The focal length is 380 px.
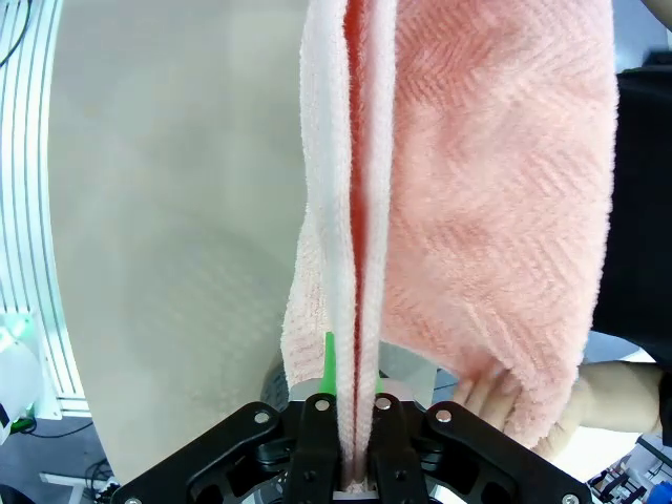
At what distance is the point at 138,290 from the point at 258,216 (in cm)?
19.5

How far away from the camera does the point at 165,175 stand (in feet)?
1.445

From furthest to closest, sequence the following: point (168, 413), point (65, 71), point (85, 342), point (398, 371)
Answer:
point (398, 371)
point (168, 413)
point (85, 342)
point (65, 71)

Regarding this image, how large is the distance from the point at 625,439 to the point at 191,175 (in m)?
1.664

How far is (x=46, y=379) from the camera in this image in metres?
0.568

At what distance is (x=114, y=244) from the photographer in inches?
17.37

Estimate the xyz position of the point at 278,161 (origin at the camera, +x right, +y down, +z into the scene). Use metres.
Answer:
(-0.076, -0.126, 0.477)

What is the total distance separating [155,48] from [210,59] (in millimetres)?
76

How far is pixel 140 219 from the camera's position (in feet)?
1.456

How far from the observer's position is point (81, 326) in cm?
45.0

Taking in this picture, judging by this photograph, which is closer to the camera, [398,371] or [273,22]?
[273,22]

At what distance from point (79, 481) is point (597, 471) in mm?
2397

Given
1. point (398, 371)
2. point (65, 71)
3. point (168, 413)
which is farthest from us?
point (398, 371)

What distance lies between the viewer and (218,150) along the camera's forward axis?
452 millimetres

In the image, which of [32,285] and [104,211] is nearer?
[104,211]

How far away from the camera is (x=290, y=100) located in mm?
460

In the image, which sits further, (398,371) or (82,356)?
(398,371)

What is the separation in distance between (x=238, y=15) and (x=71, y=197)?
0.323m

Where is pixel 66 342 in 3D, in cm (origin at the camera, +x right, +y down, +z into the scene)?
(-51.2, 16.0, 57.5)

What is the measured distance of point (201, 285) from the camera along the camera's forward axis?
489 millimetres

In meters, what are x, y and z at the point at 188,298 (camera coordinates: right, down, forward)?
(-0.203, 0.055, 0.489)

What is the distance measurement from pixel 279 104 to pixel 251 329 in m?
0.310

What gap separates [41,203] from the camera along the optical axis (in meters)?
0.508
